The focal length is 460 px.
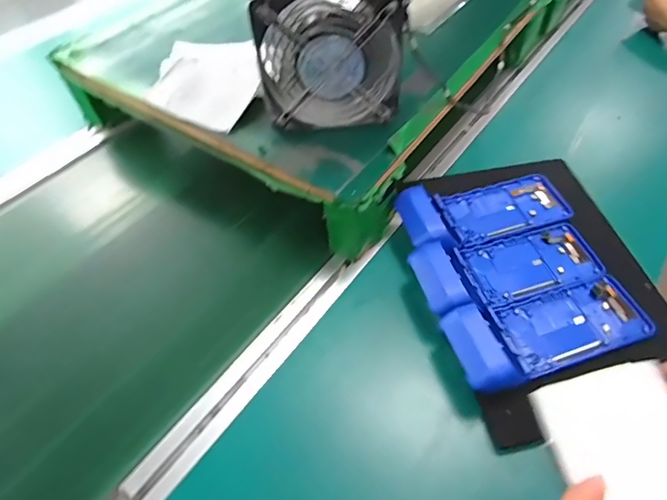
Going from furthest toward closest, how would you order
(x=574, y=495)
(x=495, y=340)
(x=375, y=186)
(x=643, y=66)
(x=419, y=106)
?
(x=643, y=66) > (x=419, y=106) > (x=375, y=186) > (x=495, y=340) > (x=574, y=495)

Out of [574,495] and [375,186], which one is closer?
[574,495]

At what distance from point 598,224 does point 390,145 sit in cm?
29.8

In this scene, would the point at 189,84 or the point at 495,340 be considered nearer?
the point at 495,340

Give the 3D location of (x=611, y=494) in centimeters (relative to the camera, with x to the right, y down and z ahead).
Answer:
(15.4, 13.6, 24.0)

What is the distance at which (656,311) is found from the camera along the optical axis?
0.48 metres

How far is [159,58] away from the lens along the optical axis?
653mm

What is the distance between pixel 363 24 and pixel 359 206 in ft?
0.59

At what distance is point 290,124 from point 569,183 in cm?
39.7

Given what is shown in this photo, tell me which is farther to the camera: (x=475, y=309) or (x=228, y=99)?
(x=228, y=99)

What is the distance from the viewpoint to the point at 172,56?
643mm

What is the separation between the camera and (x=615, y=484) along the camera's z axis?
24.1 cm

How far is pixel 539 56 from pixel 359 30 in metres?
0.61

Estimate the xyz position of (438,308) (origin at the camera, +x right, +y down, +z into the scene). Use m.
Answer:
(0.107, 0.060, 0.455)

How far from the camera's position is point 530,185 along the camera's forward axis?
605 mm

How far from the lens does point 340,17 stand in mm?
446

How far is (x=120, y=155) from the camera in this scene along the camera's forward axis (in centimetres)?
73.8

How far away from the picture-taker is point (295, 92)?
1.661ft

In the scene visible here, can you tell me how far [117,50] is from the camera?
2.275 ft

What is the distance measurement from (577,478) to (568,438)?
2.1 cm

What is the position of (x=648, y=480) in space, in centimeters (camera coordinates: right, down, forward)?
(17.6, 12.9, 24.1)

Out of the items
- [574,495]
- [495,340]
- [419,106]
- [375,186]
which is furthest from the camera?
[419,106]

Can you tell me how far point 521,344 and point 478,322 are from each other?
6.7 centimetres
